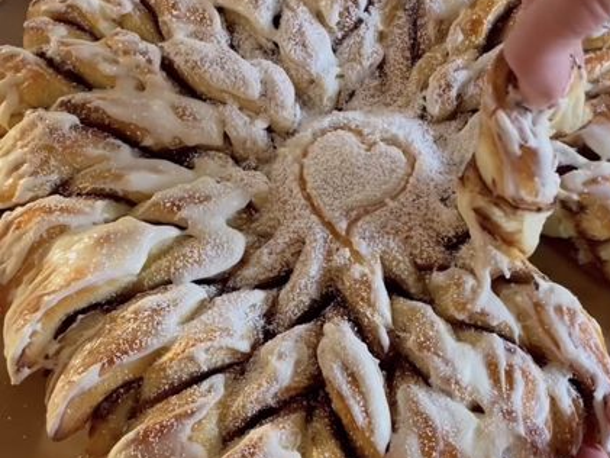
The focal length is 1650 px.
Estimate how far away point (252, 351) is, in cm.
59.4
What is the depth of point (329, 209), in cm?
61.9
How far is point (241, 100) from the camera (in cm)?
64.0
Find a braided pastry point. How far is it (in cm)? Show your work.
Pixel: (513, 164)
Edges: (500, 250), (503, 54)
Apparent span = √((503 - 500)² + (250 - 54)²) = 196 px
Real span ≈ 6.7 cm
Distance from the camera = focal length · real span / apparent span = 1650 · 6.7 / 196 = 56.4 cm
